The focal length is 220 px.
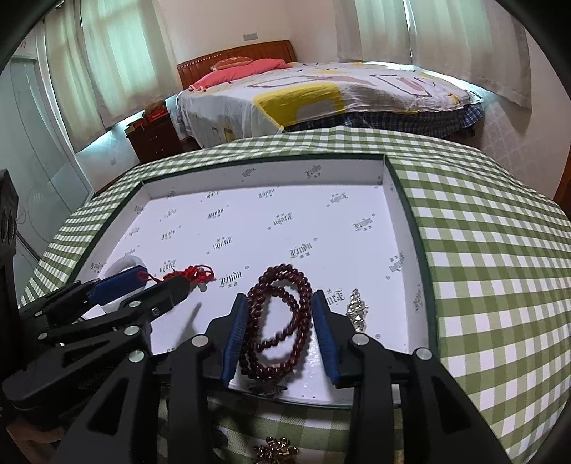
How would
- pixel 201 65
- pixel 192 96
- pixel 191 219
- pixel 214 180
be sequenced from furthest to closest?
pixel 201 65
pixel 192 96
pixel 214 180
pixel 191 219

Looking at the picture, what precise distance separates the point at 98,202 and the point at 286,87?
1.726 ft

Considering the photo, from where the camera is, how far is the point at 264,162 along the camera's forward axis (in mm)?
225

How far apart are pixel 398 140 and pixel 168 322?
1.415 feet

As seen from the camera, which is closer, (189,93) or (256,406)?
(256,406)

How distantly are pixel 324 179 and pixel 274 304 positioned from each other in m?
0.145

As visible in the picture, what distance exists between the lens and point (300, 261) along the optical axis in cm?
16.5

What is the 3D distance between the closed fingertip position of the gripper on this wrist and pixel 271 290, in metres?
0.018

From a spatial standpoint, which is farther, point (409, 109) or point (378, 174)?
point (409, 109)

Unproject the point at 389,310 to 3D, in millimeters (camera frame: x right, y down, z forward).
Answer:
(72, 42, 124)

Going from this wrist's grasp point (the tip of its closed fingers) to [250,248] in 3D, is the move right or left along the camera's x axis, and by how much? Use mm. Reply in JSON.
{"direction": "left", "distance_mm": 24}

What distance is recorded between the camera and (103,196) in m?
0.397

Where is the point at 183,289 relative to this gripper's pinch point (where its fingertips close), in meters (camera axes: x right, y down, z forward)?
(-0.065, -0.007, 0.006)

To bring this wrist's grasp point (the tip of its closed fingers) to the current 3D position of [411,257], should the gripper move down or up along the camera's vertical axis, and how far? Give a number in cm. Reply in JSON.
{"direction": "up", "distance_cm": 2.8}

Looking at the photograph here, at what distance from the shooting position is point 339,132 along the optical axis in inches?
13.91

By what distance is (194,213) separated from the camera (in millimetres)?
236

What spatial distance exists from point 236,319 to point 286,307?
54 mm

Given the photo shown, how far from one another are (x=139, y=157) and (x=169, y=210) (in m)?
2.001

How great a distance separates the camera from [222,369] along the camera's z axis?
6.6cm

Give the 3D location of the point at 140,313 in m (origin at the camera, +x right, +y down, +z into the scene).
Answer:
(-0.070, 0.035, 0.090)

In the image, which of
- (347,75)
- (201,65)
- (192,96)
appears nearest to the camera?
(347,75)

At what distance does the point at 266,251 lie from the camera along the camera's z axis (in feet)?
0.585

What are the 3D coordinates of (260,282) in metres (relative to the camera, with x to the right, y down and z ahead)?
(-0.012, 0.025, 0.146)

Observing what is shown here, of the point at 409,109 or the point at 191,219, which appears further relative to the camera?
the point at 409,109

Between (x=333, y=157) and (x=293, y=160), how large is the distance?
0.041 metres

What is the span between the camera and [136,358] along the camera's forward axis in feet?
0.195

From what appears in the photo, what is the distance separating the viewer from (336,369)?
65 millimetres
